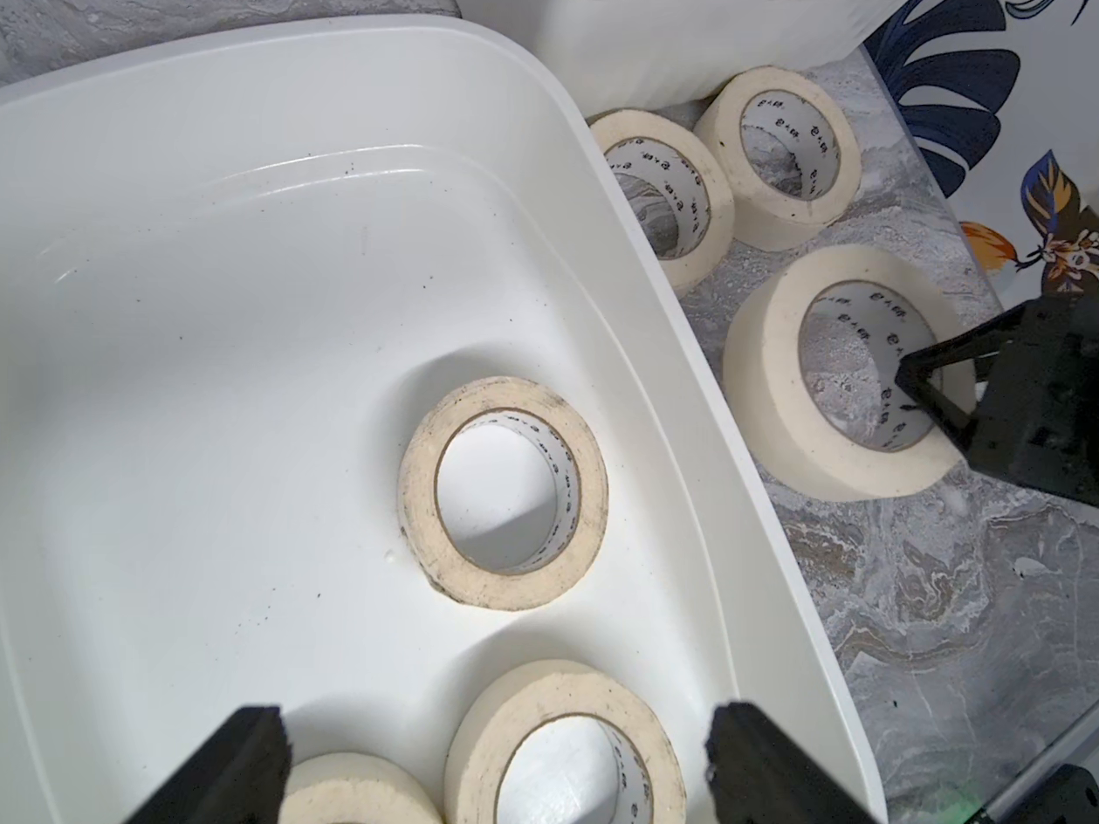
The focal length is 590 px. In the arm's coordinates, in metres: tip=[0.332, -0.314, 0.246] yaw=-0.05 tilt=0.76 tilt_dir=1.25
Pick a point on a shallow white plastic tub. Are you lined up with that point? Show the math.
Shallow white plastic tub: pixel (164, 277)
Going straight down, the gripper lands at: (391, 630)
Error right in the picture ~ -0.129 m
Error up in the picture ~ 0.174 m
Picture right, in the arm's axes = (cos(yaw), sin(yaw)) = (cos(-0.05), sin(-0.05)) = (0.999, -0.050)
Picture up, in the arm's axes = (-sin(yaw), cos(yaw)) = (0.050, 0.999)
Move = error right * picture right + error up * picture up = -0.129 * (0.999, -0.050) + 0.174 * (0.050, 0.999) = (-0.120, 0.180) m
New position = tip + move = (0.332, -0.314) + (-0.120, 0.180) = (0.212, -0.134) m
Length of the move = sqrt((-0.120)**2 + 0.180**2) = 0.216 m
Lined up (within 0.02 m)? 0.216 >= 0.02, so no
